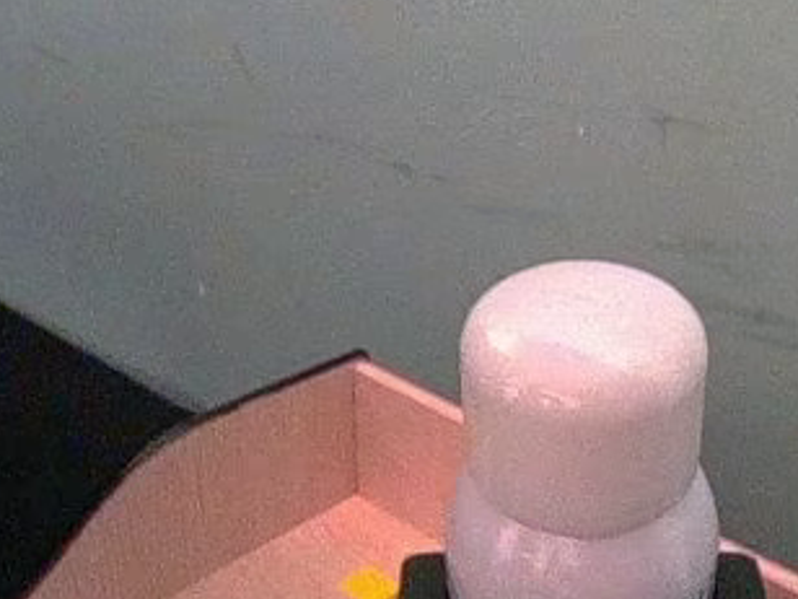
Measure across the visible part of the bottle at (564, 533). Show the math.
Physical size ≈ 3.8 cm
Opposite edges: (445, 540), (717, 526)
Size in pixels = √((717 - 445)² + (540 - 526)²) = 272 px
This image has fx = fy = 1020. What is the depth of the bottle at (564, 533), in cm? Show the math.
Distance from the camera = focal length · physical size / size in pixels = 1020 · 3.8 / 272 = 14.2 cm
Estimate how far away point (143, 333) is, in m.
0.596
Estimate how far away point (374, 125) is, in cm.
42.5
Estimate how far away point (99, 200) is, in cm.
58.2
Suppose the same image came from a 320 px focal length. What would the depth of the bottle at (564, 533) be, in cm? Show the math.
Distance from the camera = focal length · physical size / size in pixels = 320 · 3.8 / 272 = 4.5 cm
